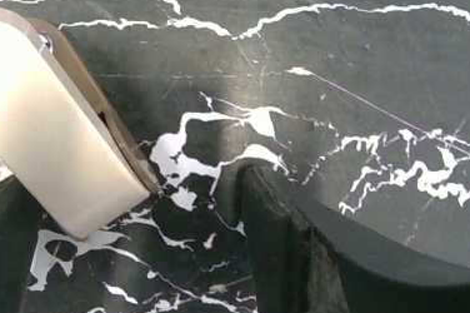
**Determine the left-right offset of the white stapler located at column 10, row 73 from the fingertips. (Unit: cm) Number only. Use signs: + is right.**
-2.6

